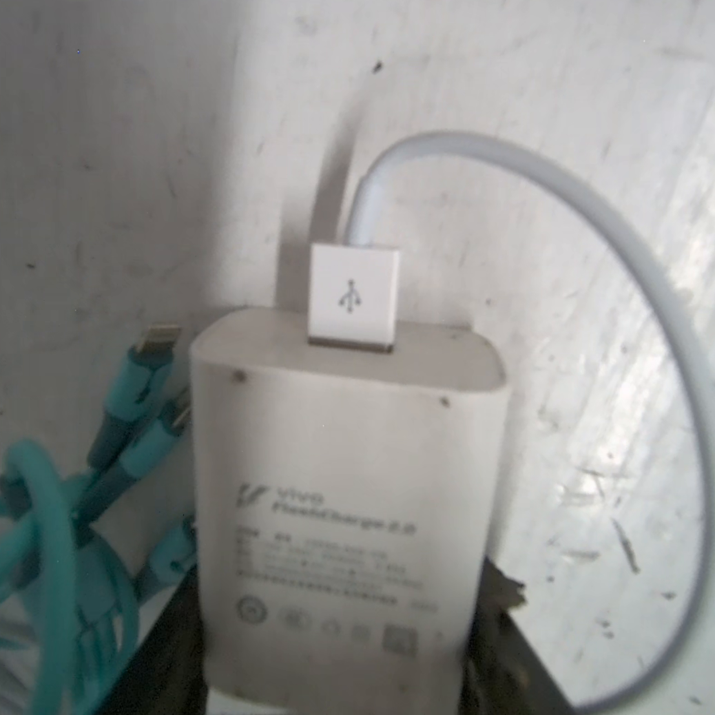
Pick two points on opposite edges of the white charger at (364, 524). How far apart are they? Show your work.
Real size ≈ 4.4 cm
Opposite edges: (197, 508), (487, 537)
Size in the image = √((487 − 197)² + (537 − 508)²) = 291 px
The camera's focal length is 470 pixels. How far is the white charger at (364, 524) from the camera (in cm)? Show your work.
Distance from the camera = focal length × real size ÷ size in the image = 470 × 4.4 ÷ 291 = 7.1 cm
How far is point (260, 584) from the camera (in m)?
0.073
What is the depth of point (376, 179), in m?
0.070
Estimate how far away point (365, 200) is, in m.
0.070
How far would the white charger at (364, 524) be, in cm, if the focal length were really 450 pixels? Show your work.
Distance from the camera = focal length × real size ÷ size in the image = 450 × 4.4 ÷ 291 = 6.8 cm
